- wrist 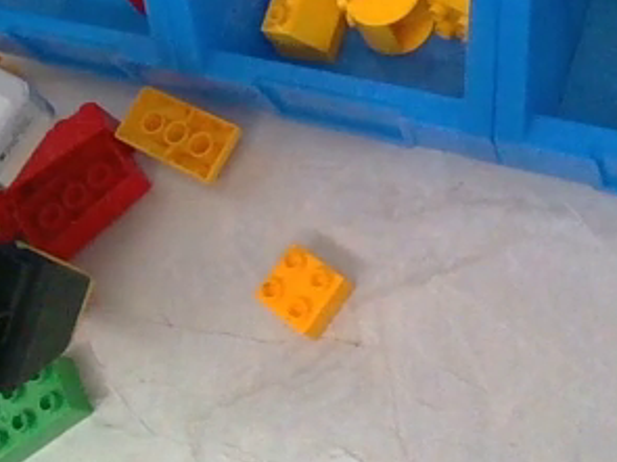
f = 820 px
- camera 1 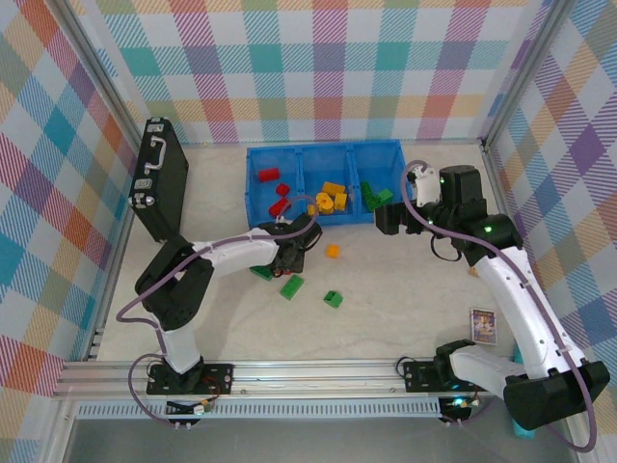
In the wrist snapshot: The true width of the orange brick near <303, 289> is 0.035 metres.
